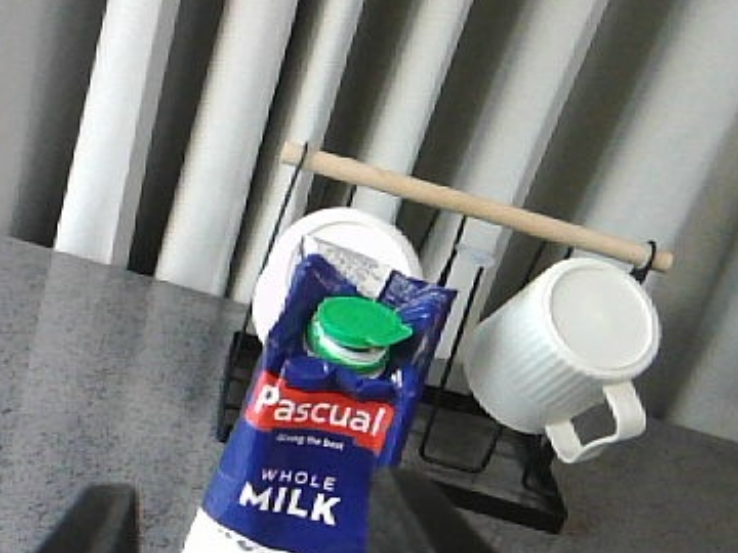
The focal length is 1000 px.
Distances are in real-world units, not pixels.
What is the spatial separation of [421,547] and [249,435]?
10.07 inches

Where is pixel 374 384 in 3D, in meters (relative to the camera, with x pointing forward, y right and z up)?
(0.349, 0.002, -0.037)

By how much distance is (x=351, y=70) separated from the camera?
74.8cm

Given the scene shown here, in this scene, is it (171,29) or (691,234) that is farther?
(691,234)

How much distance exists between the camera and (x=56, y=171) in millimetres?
792

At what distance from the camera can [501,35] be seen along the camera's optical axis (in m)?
0.738

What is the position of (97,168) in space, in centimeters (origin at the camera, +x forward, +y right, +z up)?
(76.1, -20.9, 8.3)

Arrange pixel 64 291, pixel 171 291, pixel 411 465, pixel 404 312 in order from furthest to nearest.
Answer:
pixel 171 291 > pixel 64 291 > pixel 411 465 > pixel 404 312

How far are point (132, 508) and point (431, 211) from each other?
66.4 centimetres

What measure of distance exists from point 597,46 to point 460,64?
0.100 metres

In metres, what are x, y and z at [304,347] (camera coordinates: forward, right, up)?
(0.356, -0.023, -0.025)

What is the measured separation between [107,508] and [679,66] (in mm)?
702

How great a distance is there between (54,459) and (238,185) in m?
0.295

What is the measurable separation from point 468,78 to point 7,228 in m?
0.381

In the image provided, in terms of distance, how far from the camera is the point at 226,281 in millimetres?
810

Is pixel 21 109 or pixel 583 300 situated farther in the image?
pixel 21 109

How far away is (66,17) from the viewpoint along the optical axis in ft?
2.413

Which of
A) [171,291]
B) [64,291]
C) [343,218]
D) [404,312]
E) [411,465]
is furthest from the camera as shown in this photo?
[171,291]

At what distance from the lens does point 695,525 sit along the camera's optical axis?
71.3 cm

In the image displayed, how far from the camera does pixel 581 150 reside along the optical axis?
79.1 centimetres

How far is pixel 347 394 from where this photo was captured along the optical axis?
353 mm

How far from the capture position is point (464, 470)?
0.672 m

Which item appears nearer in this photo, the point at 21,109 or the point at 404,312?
the point at 404,312
